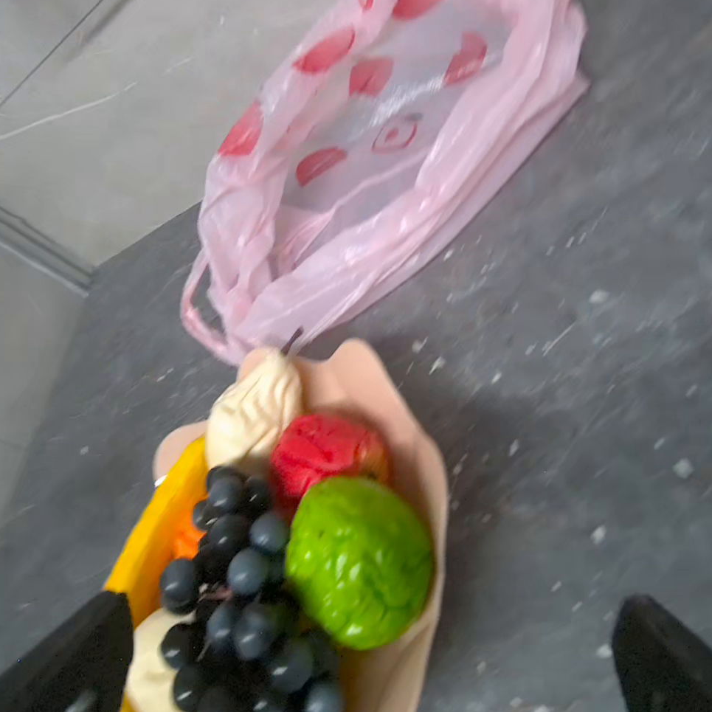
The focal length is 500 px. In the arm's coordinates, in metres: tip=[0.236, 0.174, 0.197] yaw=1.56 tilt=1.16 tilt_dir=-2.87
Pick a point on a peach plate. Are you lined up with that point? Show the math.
Peach plate: pixel (349, 385)
Spot straight below the gripper: (594, 666)
Gap right in the picture ≈ -0.098 m
Gap up in the picture ≈ 0.139 m
Picture right, in the arm's axes = (cos(yaw), sin(yaw)) = (cos(1.56), sin(1.56)) = (0.011, 1.000)
Picture up, in the arm's axes = (-sin(yaw), cos(yaw)) = (-1.000, 0.011)
Move = gap right · picture right + gap up · picture up = -0.098 · (0.011, 1.000) + 0.139 · (-1.000, 0.011) = (-0.140, -0.096) m
Target = tip + move = (0.236, 0.174) + (-0.140, -0.096) = (0.096, 0.078) m
Distance to move = √((-0.140)² + (-0.096)²) = 0.170 m
Lined up (within 0.02 m)? 0.170 ≥ 0.02, so no
